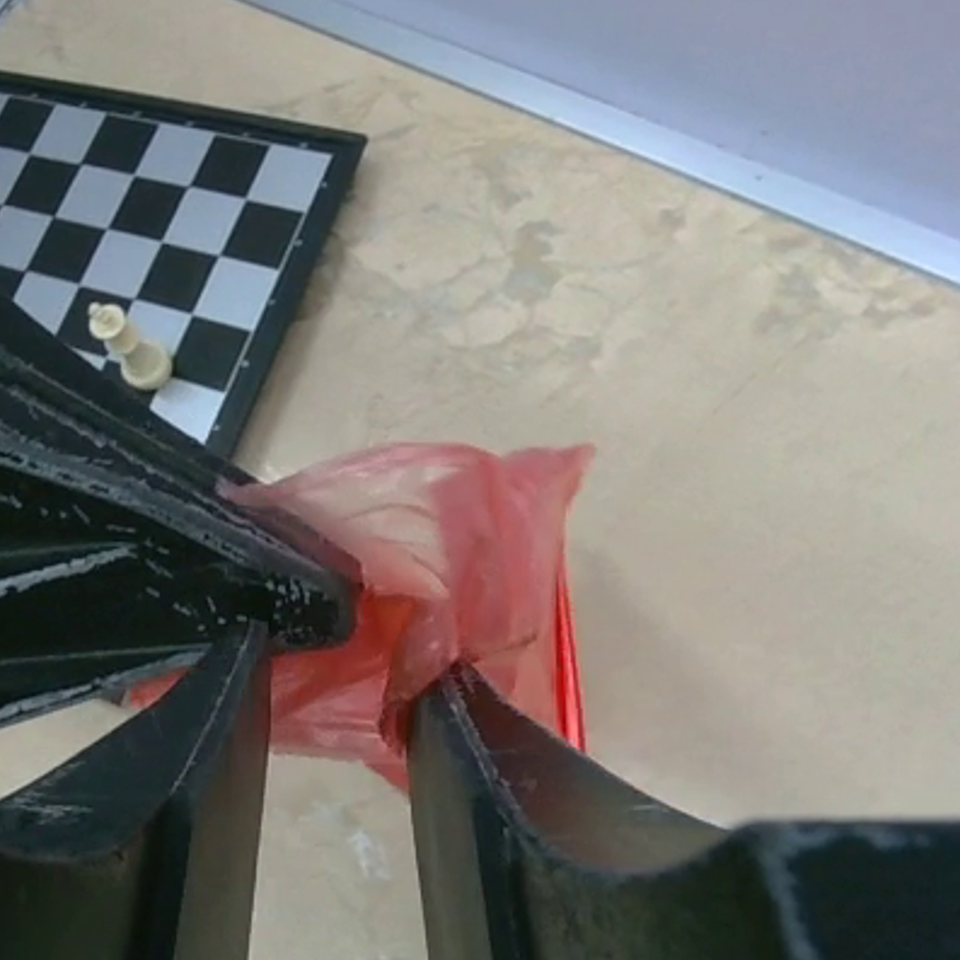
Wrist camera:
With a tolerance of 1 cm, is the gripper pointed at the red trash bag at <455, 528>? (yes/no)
no

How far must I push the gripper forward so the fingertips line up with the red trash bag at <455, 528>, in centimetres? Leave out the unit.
2.1

